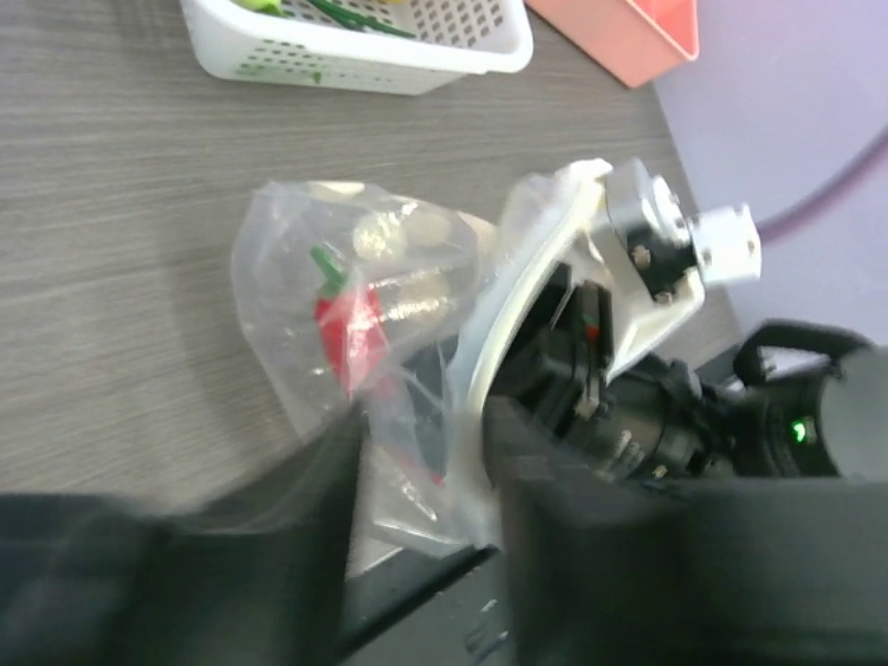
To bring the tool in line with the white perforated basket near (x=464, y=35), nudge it right.
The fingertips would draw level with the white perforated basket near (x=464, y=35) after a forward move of 15.6 inches.
